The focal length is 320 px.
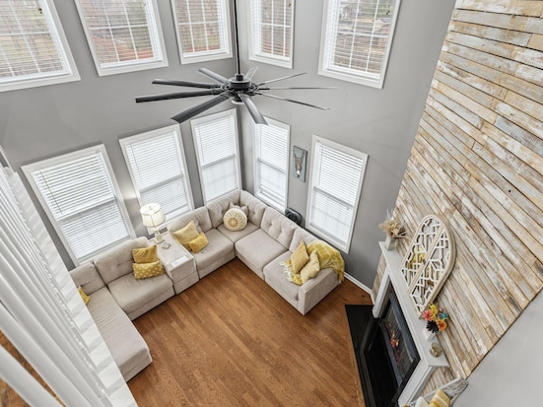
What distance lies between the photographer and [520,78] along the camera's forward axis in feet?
7.14

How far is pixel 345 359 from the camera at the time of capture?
455 cm

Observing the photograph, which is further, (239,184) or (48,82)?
(239,184)

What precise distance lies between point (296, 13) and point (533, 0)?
10.5 ft

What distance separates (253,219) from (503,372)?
4.94 m

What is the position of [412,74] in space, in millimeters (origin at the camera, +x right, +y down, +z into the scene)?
(1641, -1501, 3714)

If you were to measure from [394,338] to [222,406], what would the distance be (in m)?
2.34

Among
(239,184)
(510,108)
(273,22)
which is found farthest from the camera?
(239,184)

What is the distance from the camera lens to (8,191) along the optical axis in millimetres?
2537

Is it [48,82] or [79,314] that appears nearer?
[79,314]

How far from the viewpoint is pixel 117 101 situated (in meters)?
4.80

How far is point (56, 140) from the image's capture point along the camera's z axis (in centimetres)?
448

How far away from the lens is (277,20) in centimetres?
498

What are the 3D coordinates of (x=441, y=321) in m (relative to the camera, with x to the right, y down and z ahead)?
(1.57, 1.09, 2.94)

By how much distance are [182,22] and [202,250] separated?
12.4 feet

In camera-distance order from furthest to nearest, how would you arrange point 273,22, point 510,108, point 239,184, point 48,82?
1. point 239,184
2. point 273,22
3. point 48,82
4. point 510,108

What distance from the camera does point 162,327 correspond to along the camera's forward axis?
504 cm

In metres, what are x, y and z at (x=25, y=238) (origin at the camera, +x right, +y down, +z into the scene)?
(-1.35, 0.20, 1.81)

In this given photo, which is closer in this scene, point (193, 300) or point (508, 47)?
point (508, 47)

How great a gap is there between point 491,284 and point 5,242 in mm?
2865

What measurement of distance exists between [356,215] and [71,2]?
4808 millimetres

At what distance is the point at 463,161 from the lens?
275 centimetres

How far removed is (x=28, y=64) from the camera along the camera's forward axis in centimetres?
406
